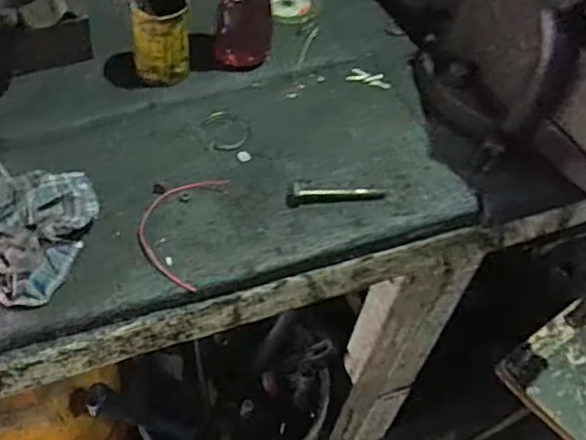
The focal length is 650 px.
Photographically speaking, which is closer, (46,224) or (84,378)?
(46,224)

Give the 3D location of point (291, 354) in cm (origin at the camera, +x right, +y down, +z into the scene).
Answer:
(-0.7, 24.0, 117.5)

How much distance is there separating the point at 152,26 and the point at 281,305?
1.274 ft

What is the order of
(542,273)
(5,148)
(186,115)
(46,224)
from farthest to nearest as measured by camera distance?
(542,273) > (186,115) > (5,148) > (46,224)

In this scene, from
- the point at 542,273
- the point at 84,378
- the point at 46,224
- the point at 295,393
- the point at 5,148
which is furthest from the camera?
the point at 542,273

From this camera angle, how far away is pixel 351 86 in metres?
0.94

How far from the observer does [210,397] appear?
1173 millimetres

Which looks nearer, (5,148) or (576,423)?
(5,148)

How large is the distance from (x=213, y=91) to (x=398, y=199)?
0.962 ft

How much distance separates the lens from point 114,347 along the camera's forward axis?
2.297ft

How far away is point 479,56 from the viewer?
875 millimetres

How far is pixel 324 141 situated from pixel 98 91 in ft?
1.04

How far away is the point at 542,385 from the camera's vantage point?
3.526ft

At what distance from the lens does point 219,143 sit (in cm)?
83.5

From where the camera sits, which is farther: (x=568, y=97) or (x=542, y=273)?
(x=542, y=273)

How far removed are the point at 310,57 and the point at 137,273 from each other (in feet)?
1.43

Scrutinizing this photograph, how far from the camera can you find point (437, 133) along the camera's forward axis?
90.0 centimetres

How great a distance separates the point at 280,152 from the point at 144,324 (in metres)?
0.29

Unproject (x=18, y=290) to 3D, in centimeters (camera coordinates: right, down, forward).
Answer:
(-29.3, 7.6, 65.3)

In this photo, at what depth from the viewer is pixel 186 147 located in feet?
2.70

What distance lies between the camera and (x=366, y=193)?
80.4 centimetres

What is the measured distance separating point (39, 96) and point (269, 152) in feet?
1.05

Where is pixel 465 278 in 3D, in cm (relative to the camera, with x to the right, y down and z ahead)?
(23.6, 8.1, 96.9)
